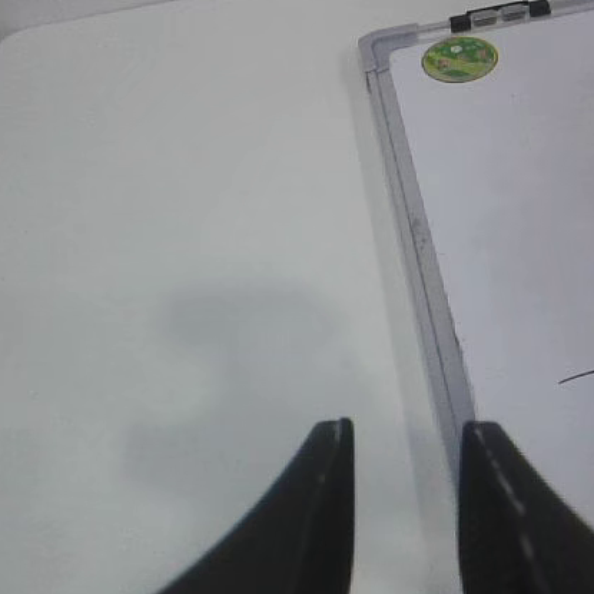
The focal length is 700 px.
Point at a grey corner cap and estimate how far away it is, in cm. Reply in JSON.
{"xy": [375, 46], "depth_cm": 58.3}
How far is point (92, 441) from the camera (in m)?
0.386
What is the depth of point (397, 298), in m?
0.424
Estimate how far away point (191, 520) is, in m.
0.352
